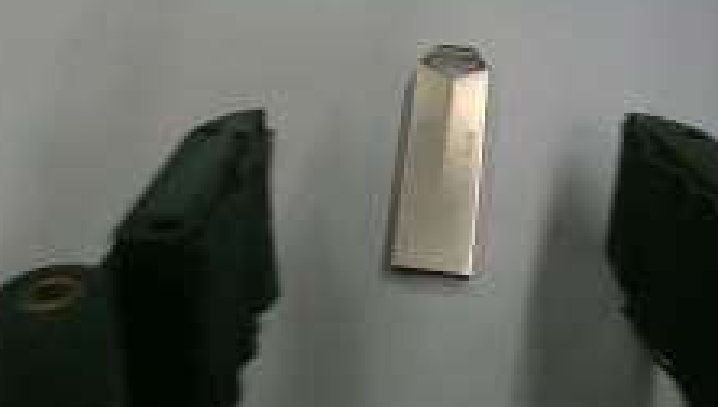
Work out how far the spot at pixel (x=606, y=33) is from the camera's viewpoint. Use cm. About 12.0 cm.
Estimate the distance from the camera to the spot at pixel (x=389, y=289). Use cm. About 10.9 cm.
How far is the small silver USB stick at (x=438, y=169) from where the picture was taken? Use cm. About 11.4 cm.
camera to the spot at pixel (x=156, y=17) distance pls
Use cm. About 12.8 cm.
Please report the distance between the lens and the spot at pixel (x=341, y=263). Use cm. About 11.1 cm.
Give me the range from the camera to the spot at pixel (x=37, y=72). Use cm. About 12.6 cm.
